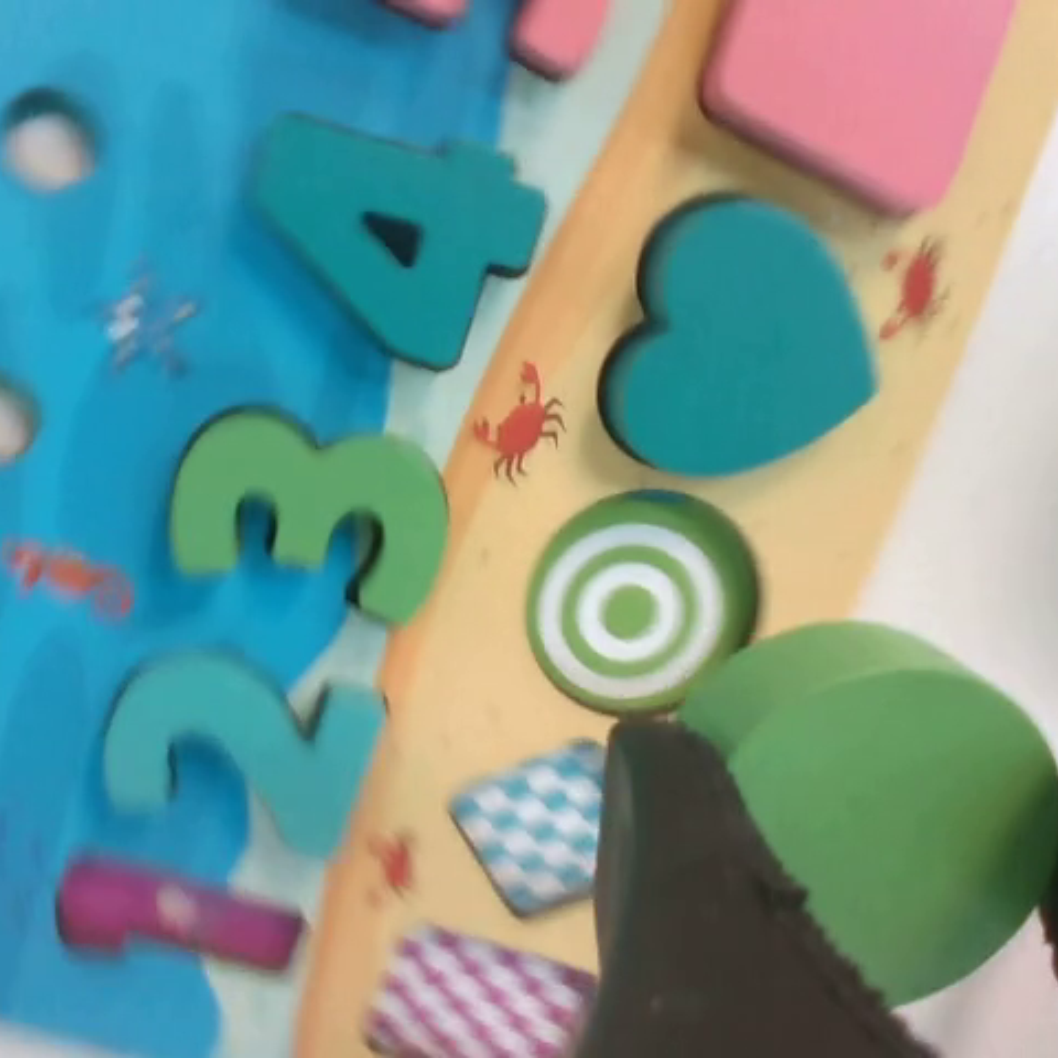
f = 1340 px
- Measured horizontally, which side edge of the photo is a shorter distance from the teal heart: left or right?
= right
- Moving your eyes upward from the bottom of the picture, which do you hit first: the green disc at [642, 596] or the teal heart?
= the green disc
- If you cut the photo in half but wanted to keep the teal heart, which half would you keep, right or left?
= right
